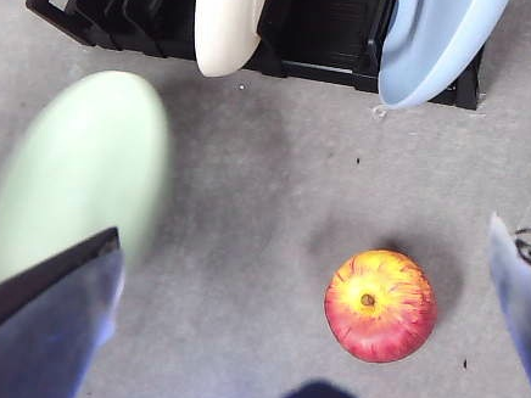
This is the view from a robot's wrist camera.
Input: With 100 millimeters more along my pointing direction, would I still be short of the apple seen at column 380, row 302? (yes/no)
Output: Yes
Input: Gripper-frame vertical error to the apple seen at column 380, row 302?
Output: Down by 150 millimeters
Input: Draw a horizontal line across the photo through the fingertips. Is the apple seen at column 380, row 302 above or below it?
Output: Below
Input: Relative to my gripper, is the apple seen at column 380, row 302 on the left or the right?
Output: Right
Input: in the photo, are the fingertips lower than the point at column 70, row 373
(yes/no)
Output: No
